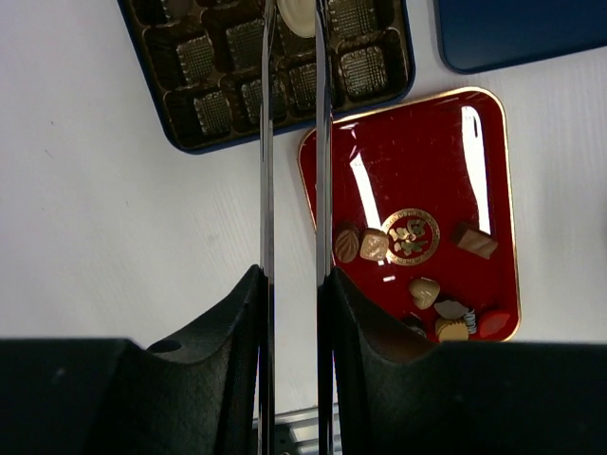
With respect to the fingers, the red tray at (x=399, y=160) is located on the right.
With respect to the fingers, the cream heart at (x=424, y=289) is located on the right.
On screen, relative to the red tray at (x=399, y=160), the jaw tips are lower.
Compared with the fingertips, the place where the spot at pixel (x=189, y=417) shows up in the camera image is lower.
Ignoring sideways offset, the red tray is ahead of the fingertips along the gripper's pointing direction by 16.8 cm.
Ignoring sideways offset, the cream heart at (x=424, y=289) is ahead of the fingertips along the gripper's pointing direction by 9.6 cm.
